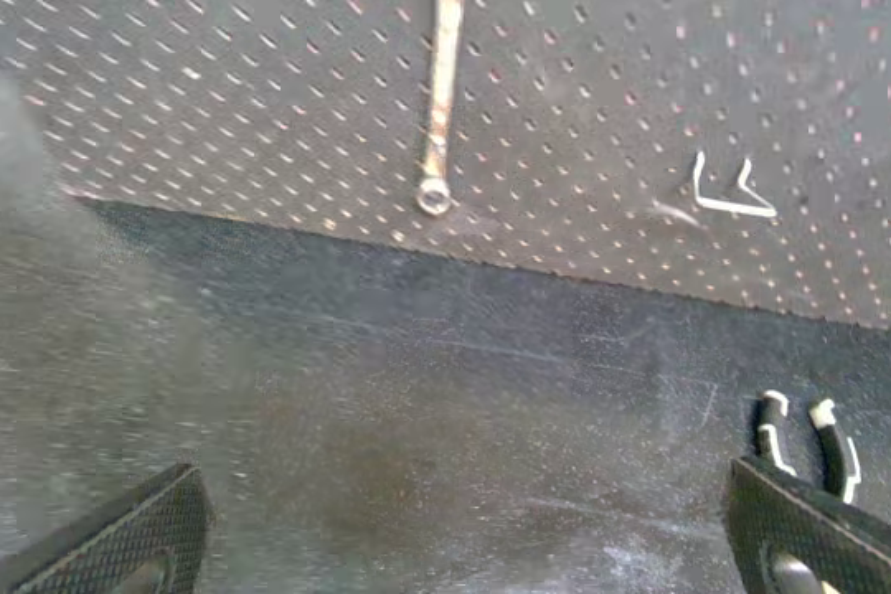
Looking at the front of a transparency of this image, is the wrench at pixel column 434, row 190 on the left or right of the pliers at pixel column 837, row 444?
left
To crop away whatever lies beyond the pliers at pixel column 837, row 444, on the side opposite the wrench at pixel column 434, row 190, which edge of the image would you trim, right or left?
right
